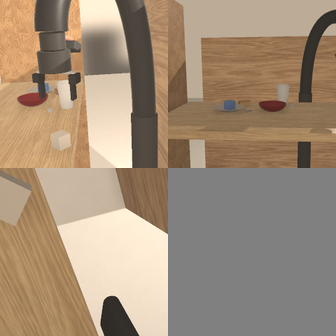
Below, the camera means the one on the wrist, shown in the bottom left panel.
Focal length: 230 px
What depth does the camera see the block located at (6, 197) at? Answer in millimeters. 207
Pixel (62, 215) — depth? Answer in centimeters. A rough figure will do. 106
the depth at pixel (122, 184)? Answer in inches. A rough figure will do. 40
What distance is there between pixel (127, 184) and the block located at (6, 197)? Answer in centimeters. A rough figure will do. 82
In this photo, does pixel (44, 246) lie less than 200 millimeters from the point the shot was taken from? No
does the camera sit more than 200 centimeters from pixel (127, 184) No
